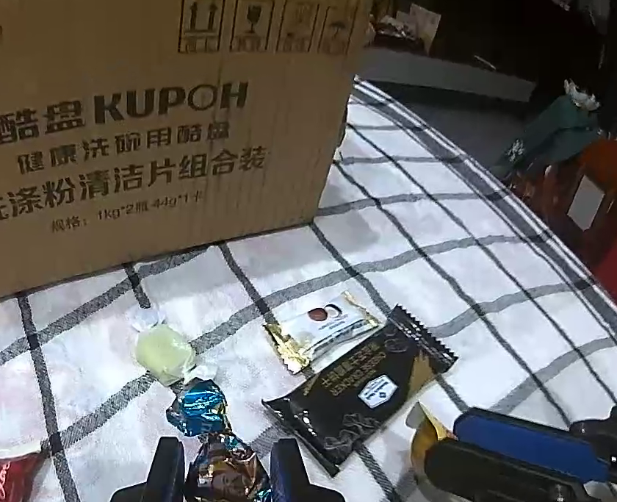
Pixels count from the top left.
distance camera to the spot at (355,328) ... 8.4 in
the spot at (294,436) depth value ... 6.7 in
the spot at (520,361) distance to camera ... 9.3 in
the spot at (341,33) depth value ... 7.4 in
